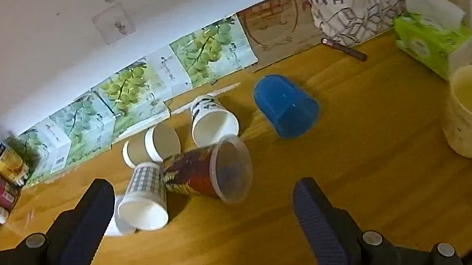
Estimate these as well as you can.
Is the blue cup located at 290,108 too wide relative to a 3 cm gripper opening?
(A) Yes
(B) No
A
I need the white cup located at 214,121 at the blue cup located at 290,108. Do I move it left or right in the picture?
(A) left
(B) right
B
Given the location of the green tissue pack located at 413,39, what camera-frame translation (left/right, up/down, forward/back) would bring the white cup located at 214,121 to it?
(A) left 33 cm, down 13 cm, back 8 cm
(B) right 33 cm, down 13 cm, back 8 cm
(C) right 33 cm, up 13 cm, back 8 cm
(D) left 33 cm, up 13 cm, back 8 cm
C
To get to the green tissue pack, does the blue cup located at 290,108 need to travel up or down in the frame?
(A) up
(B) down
A
